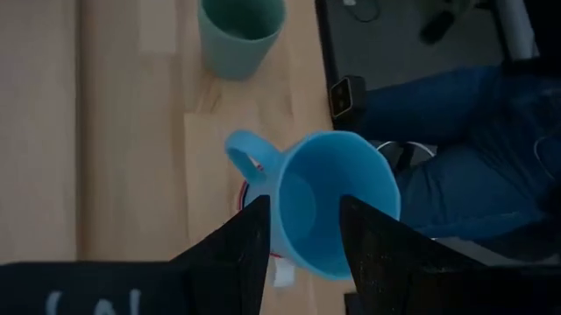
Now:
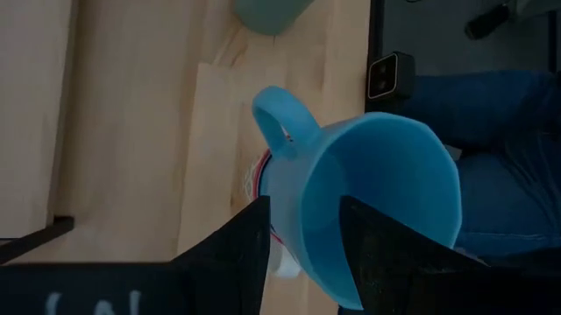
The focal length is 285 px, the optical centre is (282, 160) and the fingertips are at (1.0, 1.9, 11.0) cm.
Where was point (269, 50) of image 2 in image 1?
[241, 93]
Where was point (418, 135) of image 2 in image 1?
[355, 144]
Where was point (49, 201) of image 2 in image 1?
[77, 249]
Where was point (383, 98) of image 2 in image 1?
[345, 114]
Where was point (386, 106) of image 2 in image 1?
[349, 120]
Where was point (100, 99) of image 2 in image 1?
[105, 157]
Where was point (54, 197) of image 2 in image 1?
[80, 245]
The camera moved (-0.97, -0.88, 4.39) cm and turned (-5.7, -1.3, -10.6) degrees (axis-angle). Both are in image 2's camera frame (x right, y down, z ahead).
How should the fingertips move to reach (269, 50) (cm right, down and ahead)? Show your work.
In image 1: (241, 93)
Lens distortion: small
Corrected for the turn = (241, 93) rotated by (5.7, 1.3, 10.6) degrees = (262, 57)
Shift in x = 262 − 269 = -7 px, too small to triangulate
Depth ≈ 30.8 cm
Right of the camera = (x − centre x) × depth ÷ focal length = (269 − 282) × 30.8 ÷ 285 = -1.4 cm
Down from the camera = (y − centre y) × depth ÷ focal length = (50 − 160) × 30.8 ÷ 285 = -11.9 cm
Offset = (right, down, depth) − fingertips = (-1.4, -11.9, 30.8) − (1.0, 1.9, 11.0) = (-2.4, -13.8, 19.8) cm
Between the fingers? no
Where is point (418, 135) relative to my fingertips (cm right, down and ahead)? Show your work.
In image 1: (355, 144)
Lens distortion: small
Corrected for the turn = (355, 144) rotated by (5.7, 1.3, 10.6) degrees = (367, 130)
Shift in x = 367 − 418 = -51 px
Pixels from centre = 367 − 282 = 85 px
Depth = (focal length × move right − pixels from centre × move ahead) ÷ shift = (285 × (-0.97) − 85 × 4.39) ÷ (-51) = (-276.45 − 373.15) ÷ (-51) = -649.6 ÷ (-51) = 12.7 cm
Right of the camera = (x − centre x) × depth ÷ focal length = (418 − 282) × 12.7 ÷ 285 = 6.1 cm
Down from the camera = (y − centre y) × depth ÷ focal length = (135 − 160) × 12.7 ÷ 285 = -1.1 cm
Offset = (right, down, depth) − fingertips = (6.1, -1.1, 12.7) − (1.0, 1.9, 11.0) = (5.1, -3.0, 1.7) cm
Between the fingers? no
